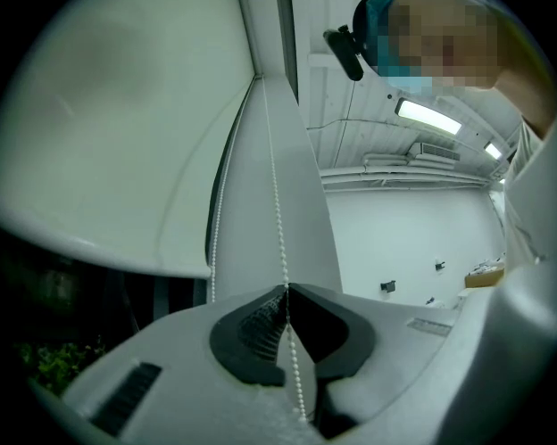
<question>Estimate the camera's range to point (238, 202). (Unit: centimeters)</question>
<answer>26.4 cm, roughly.</answer>
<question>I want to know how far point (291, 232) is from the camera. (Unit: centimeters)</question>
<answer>Its depth is about 22.4 cm.</answer>
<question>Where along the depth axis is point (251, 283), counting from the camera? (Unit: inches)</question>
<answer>About 7.9 in from the camera.</answer>
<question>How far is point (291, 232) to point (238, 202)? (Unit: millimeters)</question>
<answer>I get 123 mm.</answer>
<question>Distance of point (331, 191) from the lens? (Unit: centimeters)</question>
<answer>Around 191.0 cm.</answer>
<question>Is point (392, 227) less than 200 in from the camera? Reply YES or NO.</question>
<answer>YES</answer>
